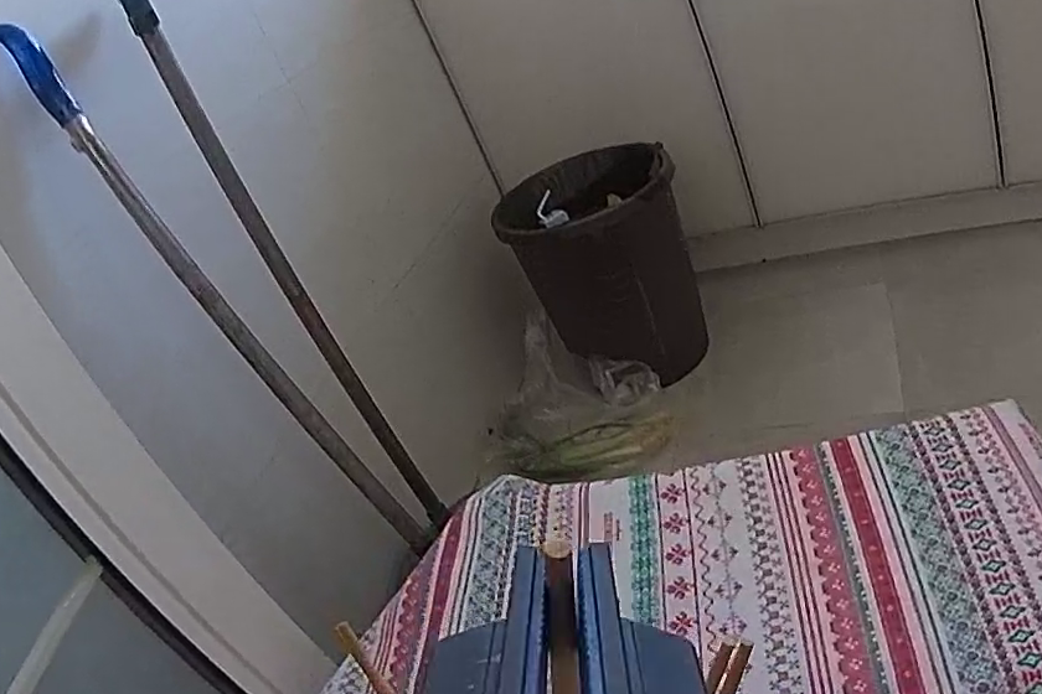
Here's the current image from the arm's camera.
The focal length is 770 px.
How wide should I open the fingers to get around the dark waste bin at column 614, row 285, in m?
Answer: 0.217 m.
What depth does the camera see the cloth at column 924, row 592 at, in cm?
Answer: 40.5 cm.
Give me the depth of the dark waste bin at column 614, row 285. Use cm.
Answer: 99.2 cm.
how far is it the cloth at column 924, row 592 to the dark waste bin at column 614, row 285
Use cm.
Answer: 65.6 cm.
